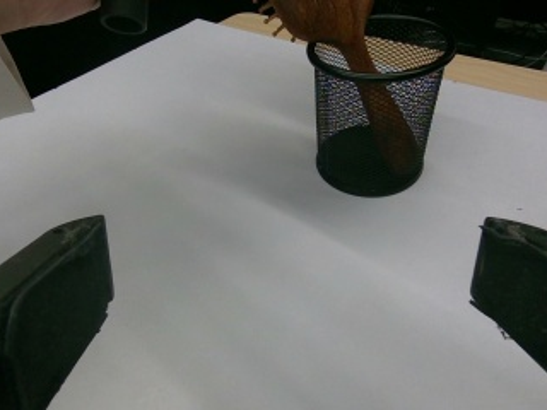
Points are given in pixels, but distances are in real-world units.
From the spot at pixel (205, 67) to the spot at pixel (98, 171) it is 20.0 cm.
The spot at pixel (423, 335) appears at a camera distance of 20.4 cm.
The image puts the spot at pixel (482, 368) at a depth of 18.9 cm.
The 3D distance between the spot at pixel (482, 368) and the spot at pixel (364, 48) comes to 20.0 cm.
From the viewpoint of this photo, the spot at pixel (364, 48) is 24.9 cm away.
